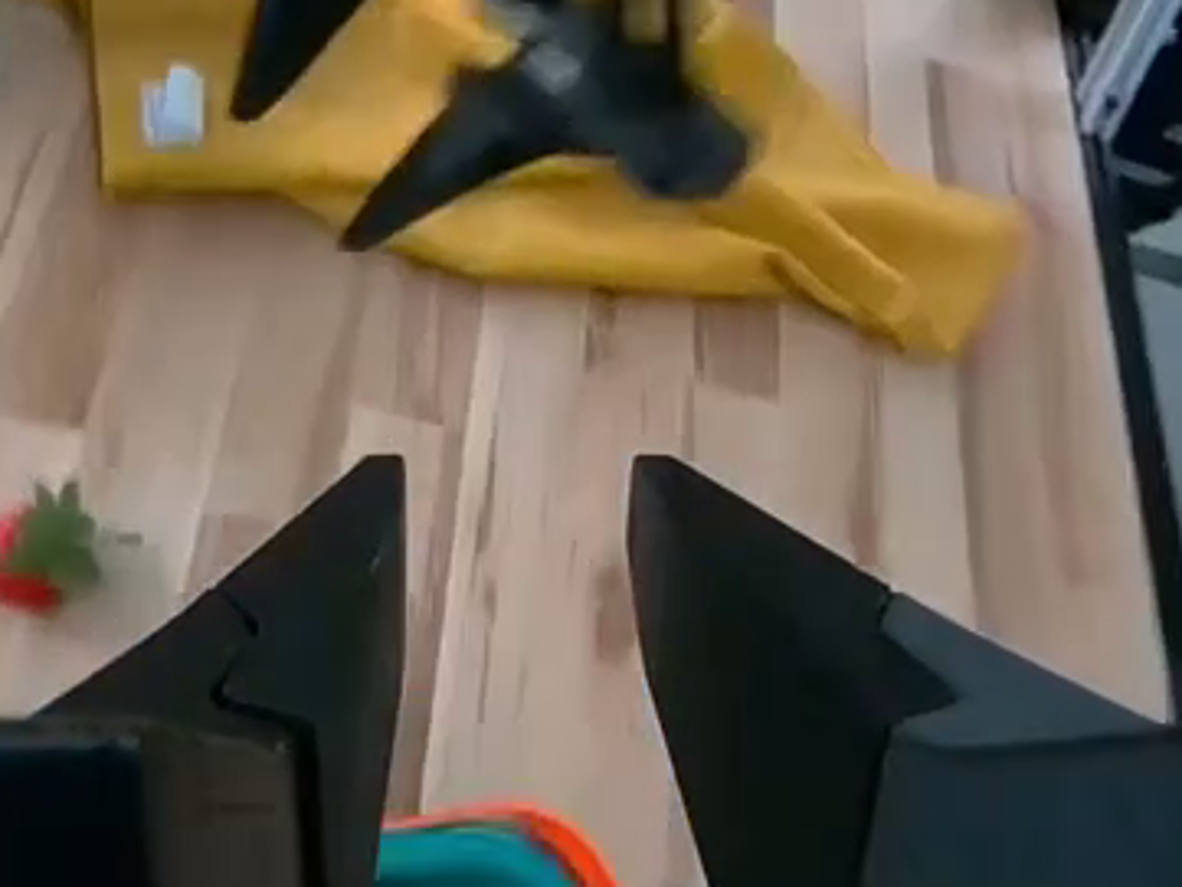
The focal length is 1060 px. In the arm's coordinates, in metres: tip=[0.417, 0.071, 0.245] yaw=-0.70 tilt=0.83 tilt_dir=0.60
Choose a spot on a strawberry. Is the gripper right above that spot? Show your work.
Strawberry: at (27, 564)
Where the gripper would land: (239, 728)
Error right in the picture ≈ -0.070 m
Error up in the picture ≈ 0.041 m
Picture right, in the arm's axes = (cos(yaw), sin(yaw)) = (cos(-0.70), sin(-0.70)) = (0.765, -0.644)
Picture up, in the arm's axes = (-sin(yaw), cos(yaw)) = (0.644, 0.765)
Move = error right · picture right + error up · picture up = -0.070 · (0.765, -0.644) + 0.041 · (0.644, 0.765) = (-0.027, 0.076) m
Goal = tip + move = (0.417, 0.071) + (-0.027, 0.076) = (0.390, 0.147) m
Distance to move = √((-0.027)² + 0.076²) = 0.081 m
Lined up (within 0.02 m)? 0.081 ≥ 0.02, so no
